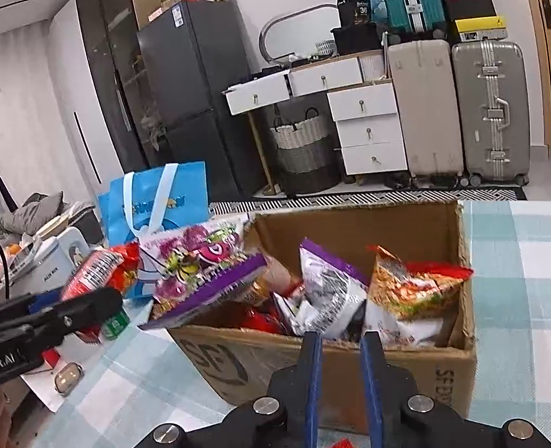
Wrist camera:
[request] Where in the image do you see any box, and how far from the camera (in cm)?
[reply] <338, 369>, 16.6cm
